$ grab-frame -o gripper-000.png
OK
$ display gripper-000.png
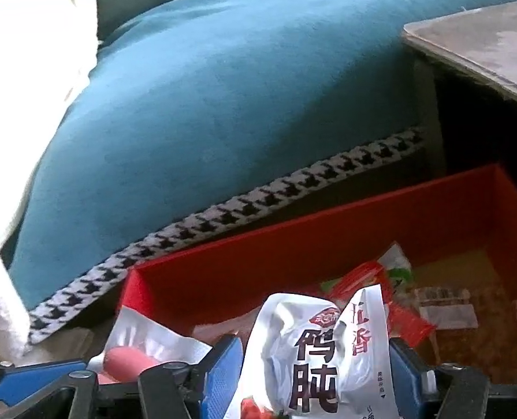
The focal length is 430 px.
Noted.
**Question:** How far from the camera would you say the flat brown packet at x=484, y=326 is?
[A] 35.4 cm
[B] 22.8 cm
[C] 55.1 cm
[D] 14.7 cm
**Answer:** B

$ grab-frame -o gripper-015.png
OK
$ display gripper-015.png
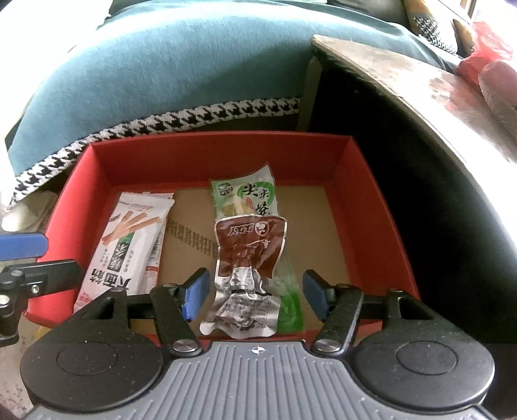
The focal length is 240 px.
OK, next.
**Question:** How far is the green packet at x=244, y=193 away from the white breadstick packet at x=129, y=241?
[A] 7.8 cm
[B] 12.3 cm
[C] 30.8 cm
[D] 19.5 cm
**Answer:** B

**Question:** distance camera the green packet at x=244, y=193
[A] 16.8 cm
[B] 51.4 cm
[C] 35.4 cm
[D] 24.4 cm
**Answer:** D

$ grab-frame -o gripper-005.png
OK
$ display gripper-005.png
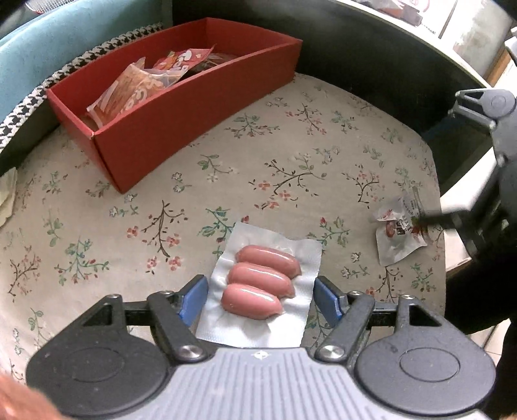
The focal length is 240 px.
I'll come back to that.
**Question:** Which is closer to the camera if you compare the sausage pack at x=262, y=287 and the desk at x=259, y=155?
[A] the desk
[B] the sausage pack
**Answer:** B

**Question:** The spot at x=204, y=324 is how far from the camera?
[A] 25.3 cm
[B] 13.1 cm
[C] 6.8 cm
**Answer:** B

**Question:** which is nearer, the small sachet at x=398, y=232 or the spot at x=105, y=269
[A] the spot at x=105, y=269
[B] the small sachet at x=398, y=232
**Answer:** A

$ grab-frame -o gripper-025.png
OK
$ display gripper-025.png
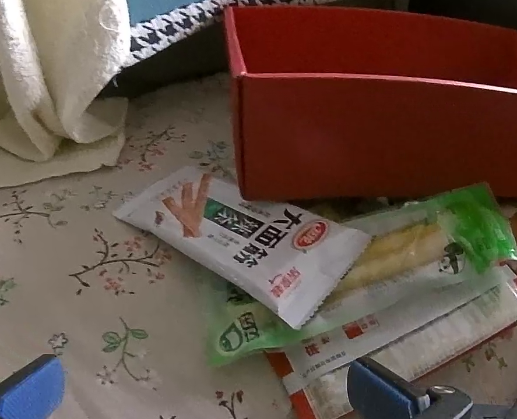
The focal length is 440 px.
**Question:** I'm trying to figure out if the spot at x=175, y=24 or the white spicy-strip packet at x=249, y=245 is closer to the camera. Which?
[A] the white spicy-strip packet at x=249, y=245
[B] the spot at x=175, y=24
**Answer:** A

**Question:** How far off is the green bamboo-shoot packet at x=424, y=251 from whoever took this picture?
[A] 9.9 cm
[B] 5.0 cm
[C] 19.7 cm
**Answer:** C

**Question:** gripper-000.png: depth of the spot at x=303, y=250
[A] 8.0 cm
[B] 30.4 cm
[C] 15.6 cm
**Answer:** B

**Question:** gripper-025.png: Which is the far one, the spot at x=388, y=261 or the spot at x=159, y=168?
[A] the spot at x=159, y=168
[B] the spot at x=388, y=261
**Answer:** A

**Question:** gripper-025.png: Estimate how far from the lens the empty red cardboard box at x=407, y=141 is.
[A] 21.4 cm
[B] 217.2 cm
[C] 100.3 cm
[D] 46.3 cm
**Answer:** A

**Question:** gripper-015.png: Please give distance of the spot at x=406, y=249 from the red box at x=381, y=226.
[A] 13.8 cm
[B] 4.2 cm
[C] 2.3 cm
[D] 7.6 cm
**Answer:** B

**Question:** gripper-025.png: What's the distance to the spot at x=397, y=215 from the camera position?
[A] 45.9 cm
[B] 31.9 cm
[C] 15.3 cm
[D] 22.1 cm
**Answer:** D

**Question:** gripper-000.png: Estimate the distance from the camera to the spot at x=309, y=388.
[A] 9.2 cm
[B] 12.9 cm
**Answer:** B

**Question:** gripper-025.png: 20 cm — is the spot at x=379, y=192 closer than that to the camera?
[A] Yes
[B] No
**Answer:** B

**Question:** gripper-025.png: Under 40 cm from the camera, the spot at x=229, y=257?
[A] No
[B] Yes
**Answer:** B

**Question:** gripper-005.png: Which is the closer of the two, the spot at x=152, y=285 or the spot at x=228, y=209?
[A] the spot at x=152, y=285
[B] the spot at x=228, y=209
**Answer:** A

